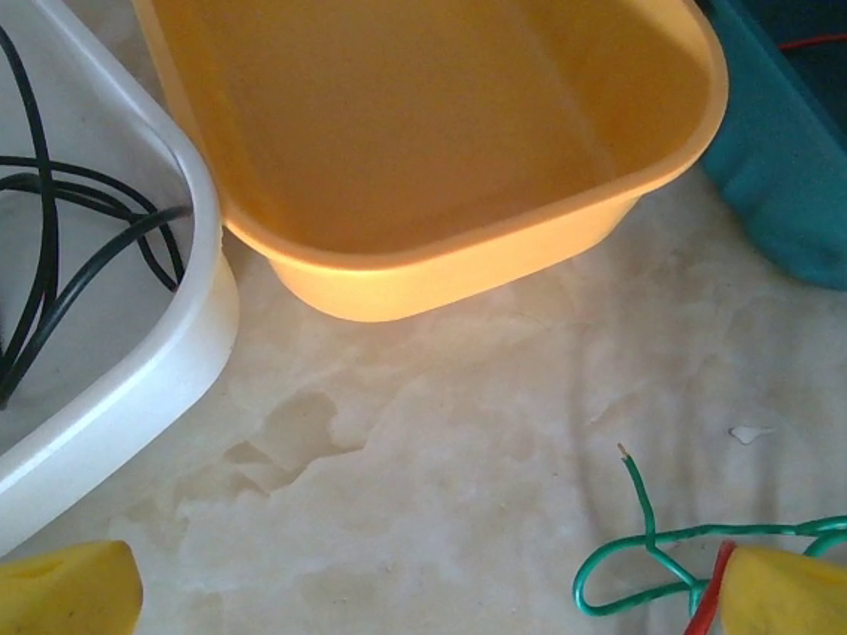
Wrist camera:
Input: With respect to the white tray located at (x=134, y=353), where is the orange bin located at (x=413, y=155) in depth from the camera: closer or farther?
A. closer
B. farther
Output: B
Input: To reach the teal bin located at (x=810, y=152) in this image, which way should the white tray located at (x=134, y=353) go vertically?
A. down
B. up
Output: B
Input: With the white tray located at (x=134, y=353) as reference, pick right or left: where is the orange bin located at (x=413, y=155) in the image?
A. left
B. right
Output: B
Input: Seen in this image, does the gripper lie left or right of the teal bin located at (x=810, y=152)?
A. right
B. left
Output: B
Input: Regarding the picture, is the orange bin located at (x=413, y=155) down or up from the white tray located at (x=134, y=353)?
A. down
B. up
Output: B
